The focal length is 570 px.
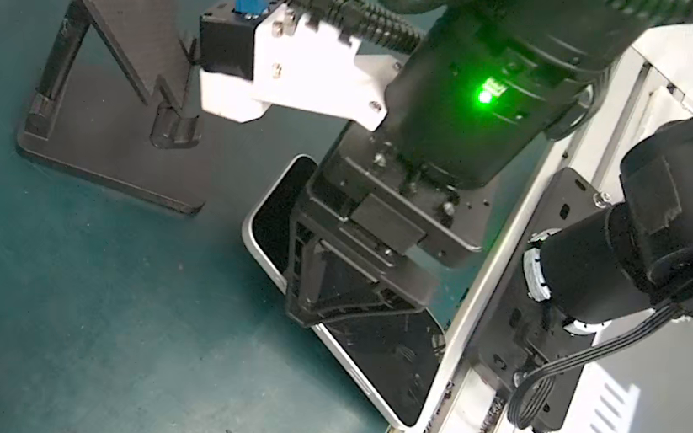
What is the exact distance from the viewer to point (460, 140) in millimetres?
236

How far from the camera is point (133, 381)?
0.272 meters

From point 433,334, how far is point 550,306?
0.363ft

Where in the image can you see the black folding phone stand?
[119, 104]

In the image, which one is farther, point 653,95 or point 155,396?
point 653,95

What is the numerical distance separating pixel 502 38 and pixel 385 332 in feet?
0.575

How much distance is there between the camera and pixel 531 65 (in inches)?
8.51

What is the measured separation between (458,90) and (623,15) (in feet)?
0.161

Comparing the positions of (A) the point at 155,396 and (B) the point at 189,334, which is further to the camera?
(B) the point at 189,334

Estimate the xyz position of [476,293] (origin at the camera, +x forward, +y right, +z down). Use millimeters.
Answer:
(423, 80, 49)

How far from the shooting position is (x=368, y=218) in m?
0.240

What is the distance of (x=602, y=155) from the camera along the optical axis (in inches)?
22.09

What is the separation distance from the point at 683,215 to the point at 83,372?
317 millimetres

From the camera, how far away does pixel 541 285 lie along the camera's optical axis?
431 mm

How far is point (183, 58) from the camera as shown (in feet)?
0.944

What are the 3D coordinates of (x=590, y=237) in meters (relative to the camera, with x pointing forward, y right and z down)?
(0.413, 0.141, 0.014)

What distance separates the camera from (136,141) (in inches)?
12.67
